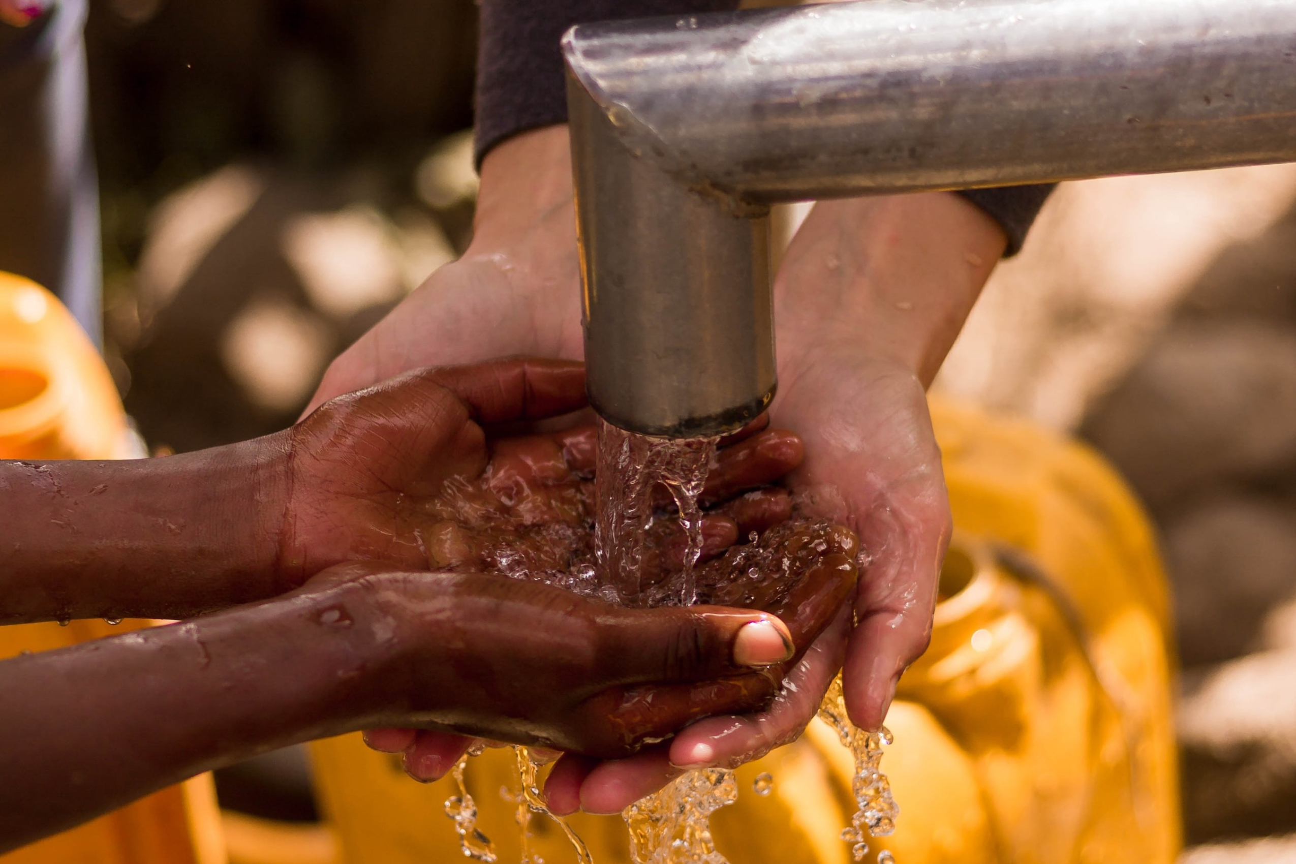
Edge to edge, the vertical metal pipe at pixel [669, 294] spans 5.5 centimeters.
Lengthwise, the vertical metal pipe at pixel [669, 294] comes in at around 10.7 centimeters.
